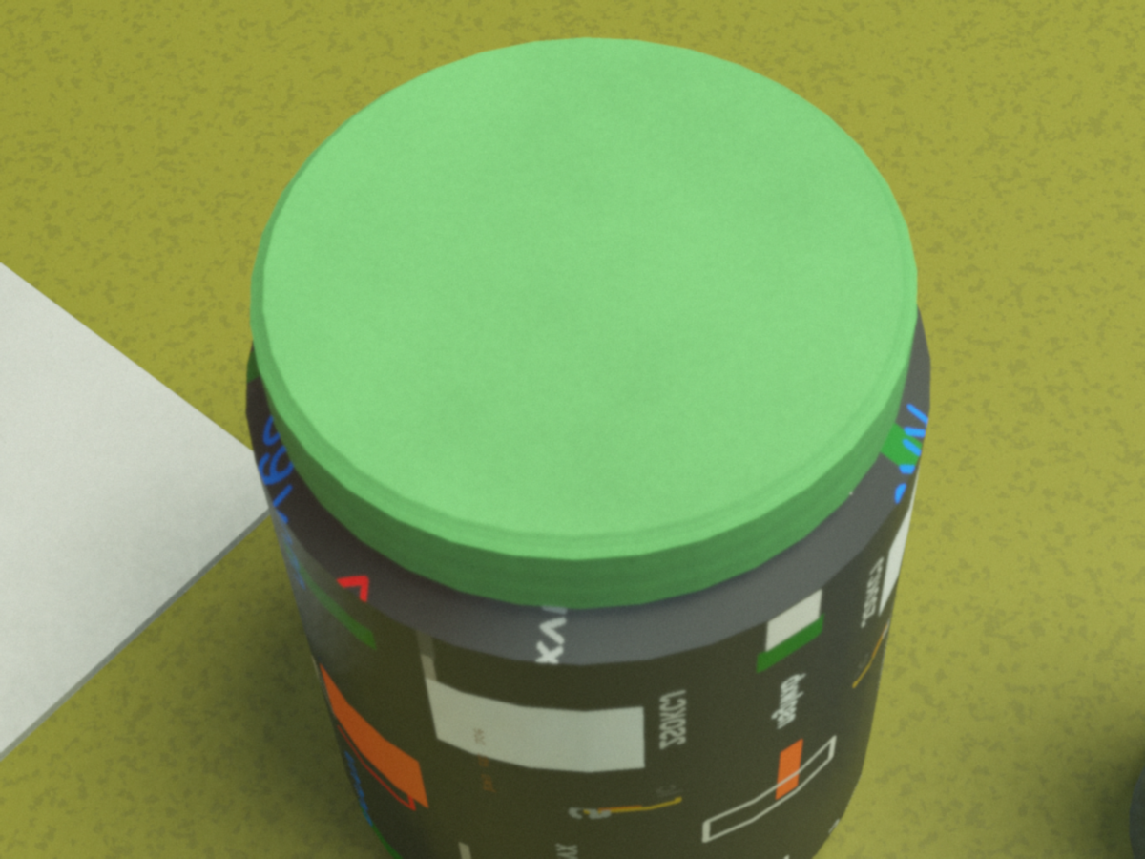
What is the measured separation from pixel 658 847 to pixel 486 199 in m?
0.095

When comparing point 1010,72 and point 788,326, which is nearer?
point 788,326

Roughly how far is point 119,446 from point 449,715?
0.464 ft

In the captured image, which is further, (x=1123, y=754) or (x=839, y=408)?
(x=1123, y=754)

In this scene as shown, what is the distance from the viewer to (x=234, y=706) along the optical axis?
350 mm

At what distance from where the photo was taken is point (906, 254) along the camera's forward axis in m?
0.251

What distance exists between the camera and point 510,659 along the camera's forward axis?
242mm

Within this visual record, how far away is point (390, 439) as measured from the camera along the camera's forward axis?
0.236 metres

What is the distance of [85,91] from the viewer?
1.431ft

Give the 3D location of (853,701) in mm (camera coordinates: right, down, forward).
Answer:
(40, 39, 290)

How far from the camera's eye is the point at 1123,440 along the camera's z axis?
0.375 metres

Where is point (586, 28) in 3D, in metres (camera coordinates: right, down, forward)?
(0.003, -0.087, 0.441)

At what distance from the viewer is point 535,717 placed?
9.98 inches

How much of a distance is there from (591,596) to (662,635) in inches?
0.45

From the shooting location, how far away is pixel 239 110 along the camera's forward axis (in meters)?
0.431

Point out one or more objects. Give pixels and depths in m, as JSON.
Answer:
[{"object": "jar", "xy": [592, 451], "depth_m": 0.234}]

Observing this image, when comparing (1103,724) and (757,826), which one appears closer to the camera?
(757,826)

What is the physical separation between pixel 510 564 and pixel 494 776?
51 mm
